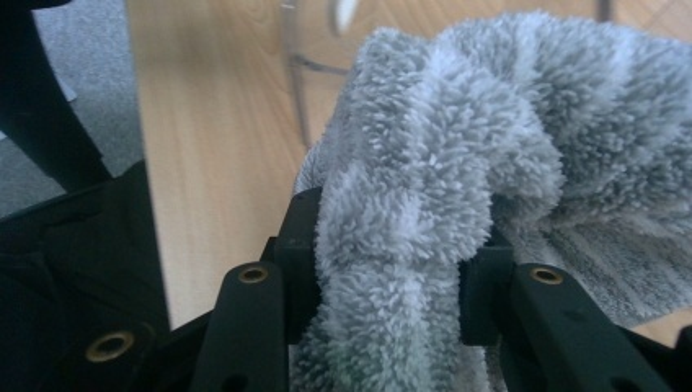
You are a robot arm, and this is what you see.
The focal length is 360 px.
[request] Find the depth of the towel located at (457, 147). In m, please.
[reply] 0.068
[request] Depth to point (79, 201), please. In m, please.
[reply] 0.384
[request] Which lies at the greater depth: point (66, 115) or point (420, 291)?
[reply] point (66, 115)
